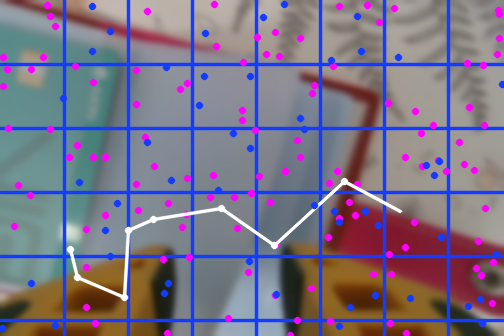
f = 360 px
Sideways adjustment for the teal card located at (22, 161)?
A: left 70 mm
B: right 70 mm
A

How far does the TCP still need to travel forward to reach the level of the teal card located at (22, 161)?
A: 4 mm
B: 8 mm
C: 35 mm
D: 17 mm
C

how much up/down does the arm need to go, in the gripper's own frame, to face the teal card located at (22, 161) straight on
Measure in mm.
Up 10 mm

